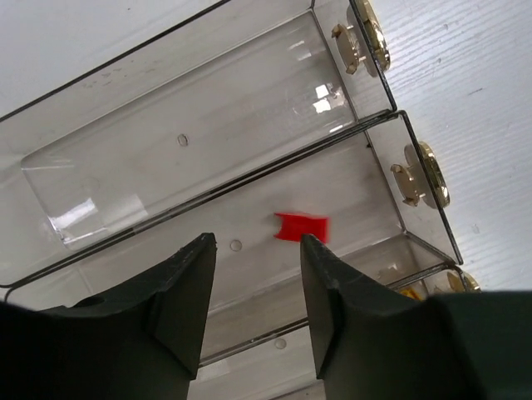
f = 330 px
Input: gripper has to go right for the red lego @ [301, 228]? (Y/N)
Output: Y
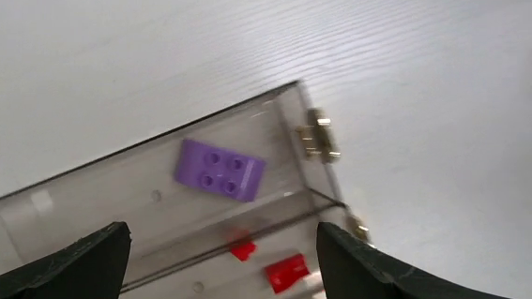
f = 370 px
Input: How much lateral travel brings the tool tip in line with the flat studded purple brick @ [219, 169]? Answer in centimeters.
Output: left: 0.4 centimetres
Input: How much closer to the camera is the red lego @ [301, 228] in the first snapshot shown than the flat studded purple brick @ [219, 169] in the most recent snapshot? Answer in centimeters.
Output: 3.6 centimetres
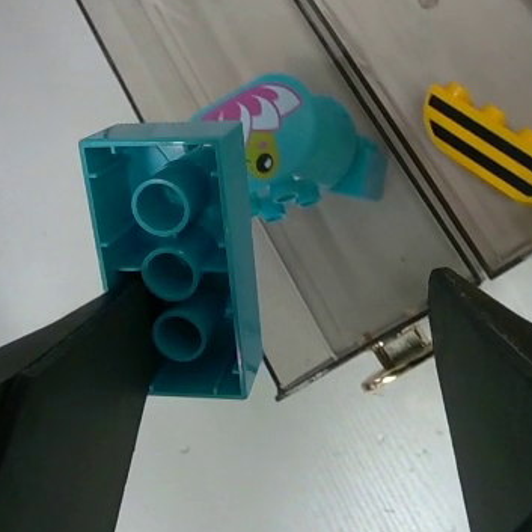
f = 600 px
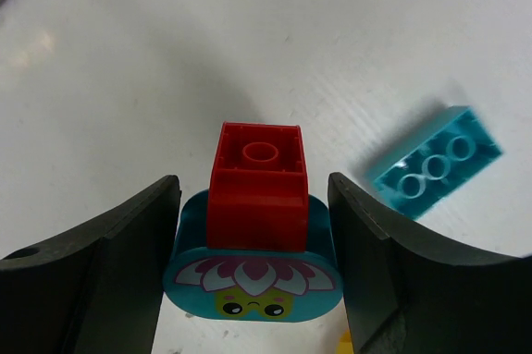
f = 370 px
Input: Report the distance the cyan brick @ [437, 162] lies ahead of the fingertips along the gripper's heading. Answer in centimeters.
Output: approx. 3.0 centimetres
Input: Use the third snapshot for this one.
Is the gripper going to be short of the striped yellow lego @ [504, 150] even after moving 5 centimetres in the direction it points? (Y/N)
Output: Y
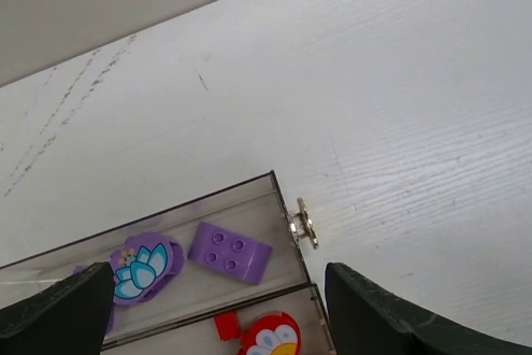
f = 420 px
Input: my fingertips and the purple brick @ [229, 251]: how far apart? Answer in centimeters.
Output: approx. 17.3 centimetres
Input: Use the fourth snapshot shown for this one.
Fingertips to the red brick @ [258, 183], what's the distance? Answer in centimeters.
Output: approx. 3.7 centimetres
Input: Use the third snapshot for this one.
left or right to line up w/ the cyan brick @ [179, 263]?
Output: left
